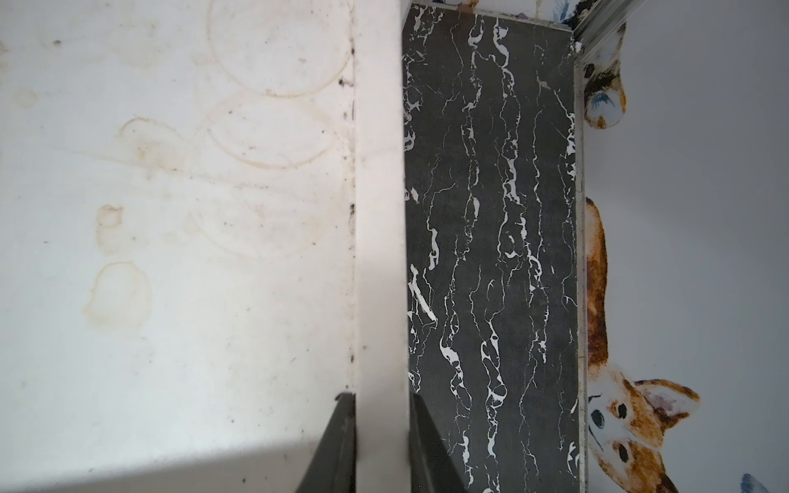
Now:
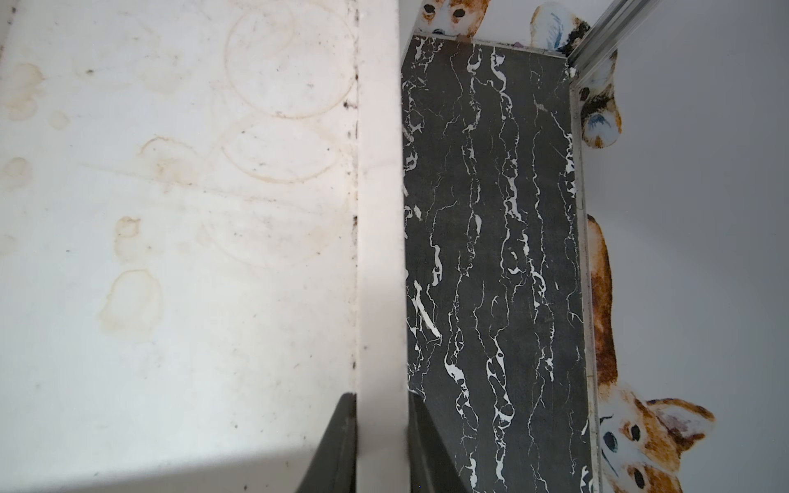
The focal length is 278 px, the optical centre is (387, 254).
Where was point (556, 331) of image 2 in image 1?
[550, 314]
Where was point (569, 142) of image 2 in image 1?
[571, 122]
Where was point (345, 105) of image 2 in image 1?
[341, 82]
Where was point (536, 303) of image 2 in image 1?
[532, 287]
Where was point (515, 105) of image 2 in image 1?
[517, 82]
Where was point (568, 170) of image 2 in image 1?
[569, 152]
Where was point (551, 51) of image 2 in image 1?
[556, 23]
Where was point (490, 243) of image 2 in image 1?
[487, 226]
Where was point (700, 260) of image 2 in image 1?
[696, 246]
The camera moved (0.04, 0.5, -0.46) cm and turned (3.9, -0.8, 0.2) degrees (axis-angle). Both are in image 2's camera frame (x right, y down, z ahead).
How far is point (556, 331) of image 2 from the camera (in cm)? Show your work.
Match in image 1: (550, 314)
Lens distortion: small
Corrected for the turn = (550, 314) rotated by (-3.9, 0.8, -0.2) degrees = (558, 334)
Shift in y = 334 - 331 = 3 px, too small to triangulate
Depth: about 38.4 cm
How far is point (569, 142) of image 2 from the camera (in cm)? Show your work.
Match in image 1: (571, 122)
Lens distortion: small, but non-square pixels can throw off triangulation
Depth: about 45.0 cm
